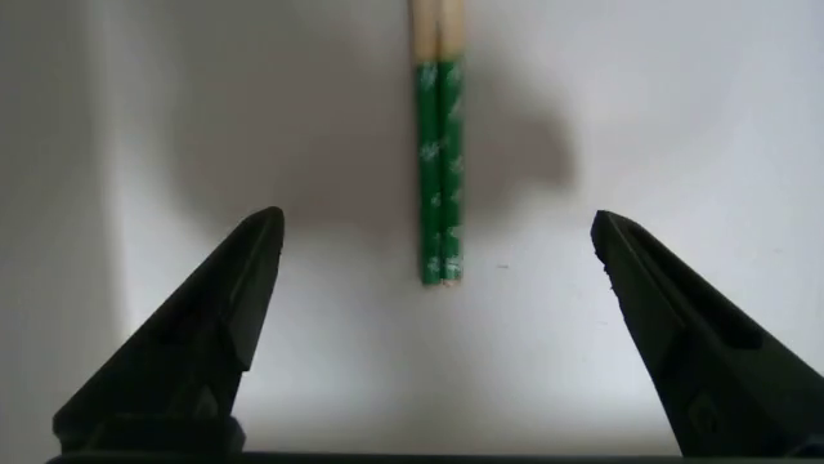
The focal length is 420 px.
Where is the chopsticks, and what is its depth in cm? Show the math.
Location: (438, 154)
Edges: (418, 143), (463, 141)
Span in the image = sqrt((463 - 418)^2 + (143 - 141)^2) = 45 px
Actual span: about 1.6 cm
Distance = focal length * actual span / span in the image = 420 * 1.6 / 45 = 14.9 cm
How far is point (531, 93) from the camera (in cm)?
15.2
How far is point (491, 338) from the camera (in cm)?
18.3
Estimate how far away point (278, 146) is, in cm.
14.6
